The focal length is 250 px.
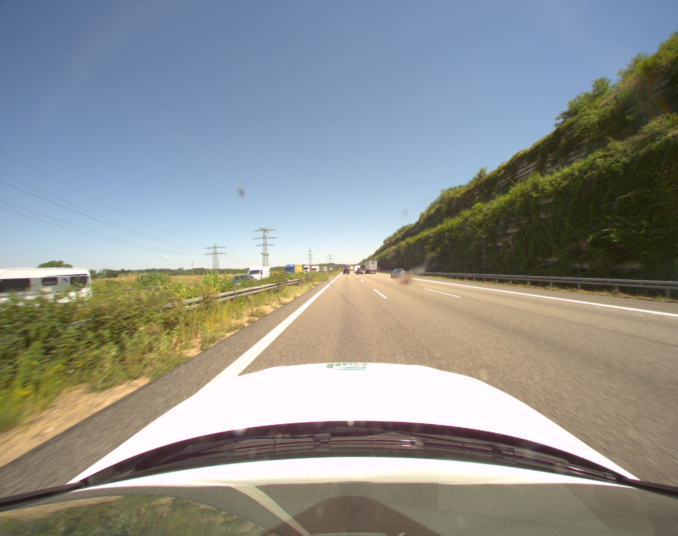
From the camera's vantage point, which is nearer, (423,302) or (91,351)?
(91,351)

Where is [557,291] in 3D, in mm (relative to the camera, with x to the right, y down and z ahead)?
(12510, 1415, 14833)

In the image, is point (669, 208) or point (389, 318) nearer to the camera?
point (389, 318)

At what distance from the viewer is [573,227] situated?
18.6 meters

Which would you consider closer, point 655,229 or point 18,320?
point 18,320

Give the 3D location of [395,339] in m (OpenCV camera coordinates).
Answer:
(1.09, 1.53, 5.37)

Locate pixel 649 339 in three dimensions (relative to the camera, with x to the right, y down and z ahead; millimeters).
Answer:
(6105, 1429, 5058)

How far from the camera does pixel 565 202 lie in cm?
1944

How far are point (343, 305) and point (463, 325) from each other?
16.8ft

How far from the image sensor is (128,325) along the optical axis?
487 cm

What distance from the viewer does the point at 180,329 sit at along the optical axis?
575cm

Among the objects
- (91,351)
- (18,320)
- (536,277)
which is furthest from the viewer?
(536,277)

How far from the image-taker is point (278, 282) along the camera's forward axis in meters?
16.2

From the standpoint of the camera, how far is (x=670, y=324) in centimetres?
626

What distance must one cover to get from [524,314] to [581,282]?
10033 millimetres

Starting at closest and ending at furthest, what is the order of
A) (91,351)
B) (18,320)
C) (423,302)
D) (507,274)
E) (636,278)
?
(18,320) < (91,351) < (423,302) < (636,278) < (507,274)

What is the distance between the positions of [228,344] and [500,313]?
7937 mm

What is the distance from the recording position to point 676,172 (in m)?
13.0

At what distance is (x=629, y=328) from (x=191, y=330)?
33.6 feet

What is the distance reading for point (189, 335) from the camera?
5601 millimetres

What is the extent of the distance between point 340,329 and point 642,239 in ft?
57.8

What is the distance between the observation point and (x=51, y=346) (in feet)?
11.4

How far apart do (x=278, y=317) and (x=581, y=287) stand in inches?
758
